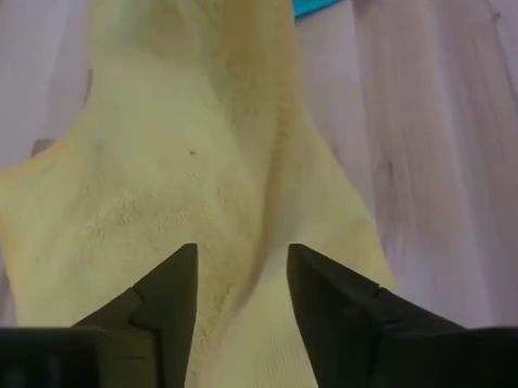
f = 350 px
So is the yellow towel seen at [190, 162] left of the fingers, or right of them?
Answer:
left
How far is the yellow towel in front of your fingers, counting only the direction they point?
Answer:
108 mm
